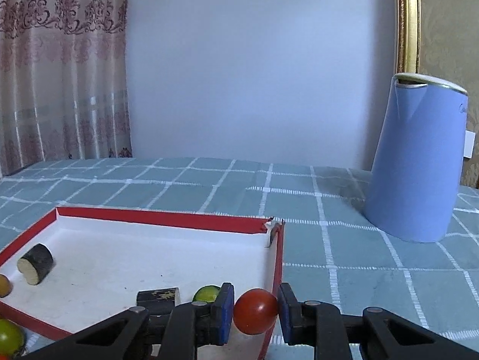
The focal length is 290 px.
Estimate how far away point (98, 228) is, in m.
0.340
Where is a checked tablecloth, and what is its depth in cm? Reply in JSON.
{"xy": [410, 292], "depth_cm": 26.2}
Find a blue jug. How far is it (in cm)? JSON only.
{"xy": [416, 163], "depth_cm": 32.6}
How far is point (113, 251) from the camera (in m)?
0.308
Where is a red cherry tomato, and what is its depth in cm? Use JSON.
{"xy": [255, 311], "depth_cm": 12.7}
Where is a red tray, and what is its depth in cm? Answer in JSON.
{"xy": [279, 258], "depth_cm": 26.5}
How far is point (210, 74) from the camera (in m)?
1.038
